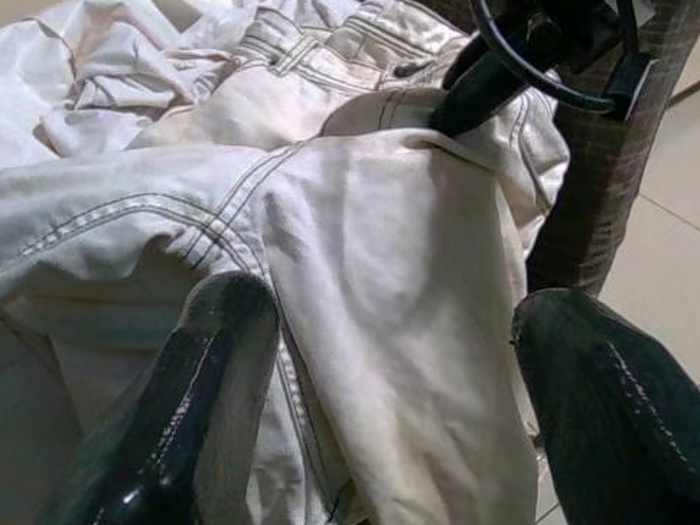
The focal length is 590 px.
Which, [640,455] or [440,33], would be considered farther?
[440,33]

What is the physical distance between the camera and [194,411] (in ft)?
0.207

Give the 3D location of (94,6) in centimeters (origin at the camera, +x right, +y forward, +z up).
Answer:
(-20.5, 45.8, 20.5)

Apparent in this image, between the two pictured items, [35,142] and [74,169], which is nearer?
[74,169]

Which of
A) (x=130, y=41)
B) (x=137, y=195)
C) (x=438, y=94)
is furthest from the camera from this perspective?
(x=130, y=41)

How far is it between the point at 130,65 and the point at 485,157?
260 millimetres

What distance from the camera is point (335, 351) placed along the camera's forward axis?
10.70 inches

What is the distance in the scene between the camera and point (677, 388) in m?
0.066

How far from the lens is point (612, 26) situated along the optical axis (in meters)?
0.256

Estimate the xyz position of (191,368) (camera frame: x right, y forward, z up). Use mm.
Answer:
(-19, 68, -13)

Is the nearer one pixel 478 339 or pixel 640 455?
pixel 640 455

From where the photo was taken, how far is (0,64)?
40.0 cm

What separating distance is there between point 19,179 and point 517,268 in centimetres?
26.4

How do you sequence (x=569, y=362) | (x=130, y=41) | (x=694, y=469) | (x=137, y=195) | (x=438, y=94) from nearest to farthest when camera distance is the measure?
(x=694, y=469), (x=569, y=362), (x=137, y=195), (x=438, y=94), (x=130, y=41)

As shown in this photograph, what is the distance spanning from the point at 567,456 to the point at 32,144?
0.385 m

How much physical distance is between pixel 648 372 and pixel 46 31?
487mm

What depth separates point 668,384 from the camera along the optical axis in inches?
2.61

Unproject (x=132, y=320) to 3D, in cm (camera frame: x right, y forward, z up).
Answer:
(-10.5, 27.7, -2.8)

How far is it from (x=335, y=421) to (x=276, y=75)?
262mm

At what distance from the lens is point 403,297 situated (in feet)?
0.971

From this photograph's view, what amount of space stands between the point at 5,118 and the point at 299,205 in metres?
0.239

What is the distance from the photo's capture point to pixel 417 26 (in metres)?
0.442

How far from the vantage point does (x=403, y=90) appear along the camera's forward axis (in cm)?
32.7
